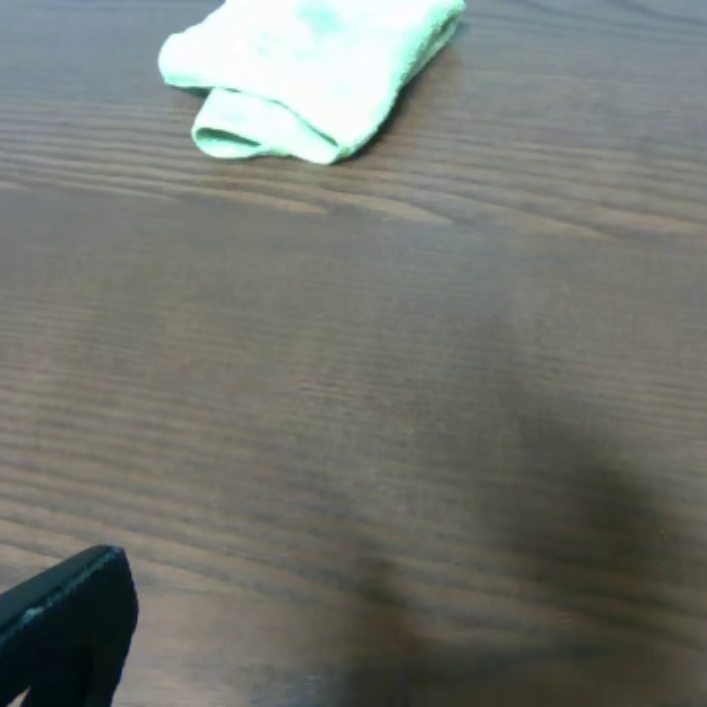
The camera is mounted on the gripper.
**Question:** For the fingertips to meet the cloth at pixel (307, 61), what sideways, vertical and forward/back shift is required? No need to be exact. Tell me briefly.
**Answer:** Estimate: 2 inches left, 2 inches up and 12 inches forward.

